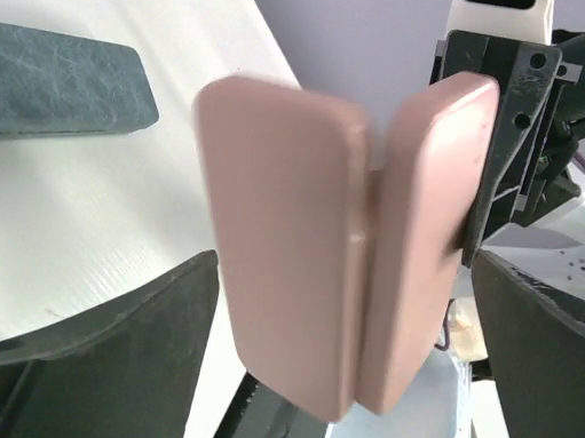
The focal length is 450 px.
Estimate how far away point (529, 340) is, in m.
0.10
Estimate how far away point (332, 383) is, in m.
0.19
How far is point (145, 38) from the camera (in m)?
0.43
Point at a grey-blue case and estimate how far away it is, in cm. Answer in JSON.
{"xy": [55, 85], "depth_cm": 29.3}
